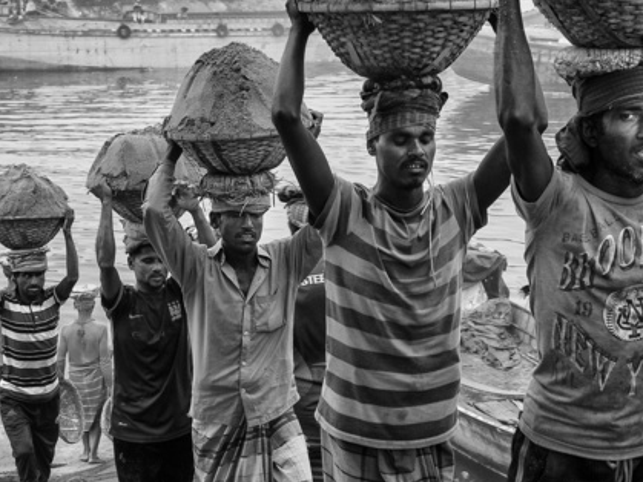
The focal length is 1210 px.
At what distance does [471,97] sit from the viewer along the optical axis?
53.9 metres

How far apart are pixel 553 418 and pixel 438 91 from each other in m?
1.18

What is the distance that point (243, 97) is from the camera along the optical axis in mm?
4759

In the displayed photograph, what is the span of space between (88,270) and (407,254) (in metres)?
21.3

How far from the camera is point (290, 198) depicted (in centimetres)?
620

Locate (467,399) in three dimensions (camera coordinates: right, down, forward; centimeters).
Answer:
(156, 170, 1281)

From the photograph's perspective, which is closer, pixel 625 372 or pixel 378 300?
pixel 625 372

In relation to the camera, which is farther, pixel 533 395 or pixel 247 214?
pixel 247 214

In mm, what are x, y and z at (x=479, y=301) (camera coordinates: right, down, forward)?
(1883, 722, 14281)

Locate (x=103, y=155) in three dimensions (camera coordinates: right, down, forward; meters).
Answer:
(-1.08, -0.42, 6.03)

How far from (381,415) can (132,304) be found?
228cm

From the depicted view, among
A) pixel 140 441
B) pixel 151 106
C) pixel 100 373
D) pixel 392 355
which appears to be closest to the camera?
pixel 392 355

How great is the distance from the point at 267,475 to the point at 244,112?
1.44 metres

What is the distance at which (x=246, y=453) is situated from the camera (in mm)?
4824

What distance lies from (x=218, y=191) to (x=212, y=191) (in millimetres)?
25

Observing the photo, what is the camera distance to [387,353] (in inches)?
151

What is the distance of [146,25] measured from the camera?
191 feet

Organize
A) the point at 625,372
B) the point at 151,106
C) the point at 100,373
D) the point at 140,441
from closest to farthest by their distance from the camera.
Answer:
the point at 625,372 → the point at 140,441 → the point at 100,373 → the point at 151,106

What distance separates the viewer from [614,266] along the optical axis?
10.6 feet

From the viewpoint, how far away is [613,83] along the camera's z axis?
3.24m

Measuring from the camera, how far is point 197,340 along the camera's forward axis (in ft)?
15.9

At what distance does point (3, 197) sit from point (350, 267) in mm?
3824
